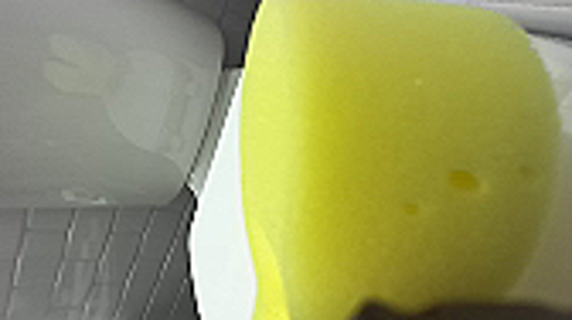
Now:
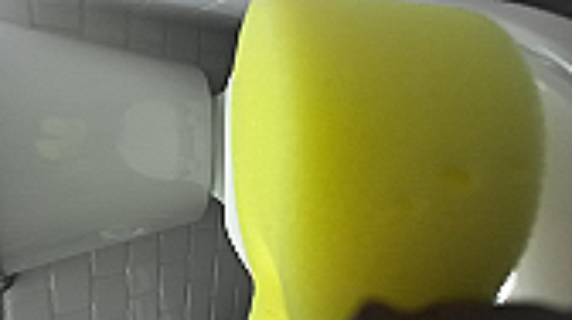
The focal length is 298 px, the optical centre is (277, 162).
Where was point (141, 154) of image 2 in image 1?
[114, 112]
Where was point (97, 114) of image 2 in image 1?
[68, 43]
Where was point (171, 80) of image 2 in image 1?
[182, 31]
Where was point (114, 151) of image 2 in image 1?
[79, 98]
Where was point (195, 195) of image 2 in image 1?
[171, 176]
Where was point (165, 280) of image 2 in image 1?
[110, 251]
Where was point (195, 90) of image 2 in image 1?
[207, 53]
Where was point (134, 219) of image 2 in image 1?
[84, 186]
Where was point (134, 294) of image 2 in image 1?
[71, 257]
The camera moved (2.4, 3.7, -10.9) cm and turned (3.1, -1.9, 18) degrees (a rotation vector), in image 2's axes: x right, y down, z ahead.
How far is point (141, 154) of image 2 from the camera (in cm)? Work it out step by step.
In image 1: (114, 112)
Lens distortion: small
Without the rotation = (114, 112) rotated by (-3.1, 1.9, -18) degrees = (122, 179)
Disparity in y = 179 - 154 = 25 px
Pixels from centre = 179 - 162 = 17 px
Depth = (focal length × move down - pixels from centre × move ahead) / disparity = (298 × 3.7 - 17 × (-10.9)) / 25 = (1102.6 - (-185.3)) / 25 = 1287.9 / 25 = 51.5 cm
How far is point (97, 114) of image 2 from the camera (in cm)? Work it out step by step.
In image 1: (68, 43)
Lens distortion: small
Without the rotation = (68, 43) rotated by (-3.1, 1.9, -18) degrees = (62, 129)
Disparity in x = 62 - 97 = -35 px
Pixels from centre = 62 - 277 = -215 px
Depth = (focal length × move right - pixels from centre × move ahead) / disparity = (298 × 2.4 - (-215) × (-10.9)) / (-35) = (715.2 - 2343.5) / (-35) = -1628.3 / (-35) = 46.5 cm
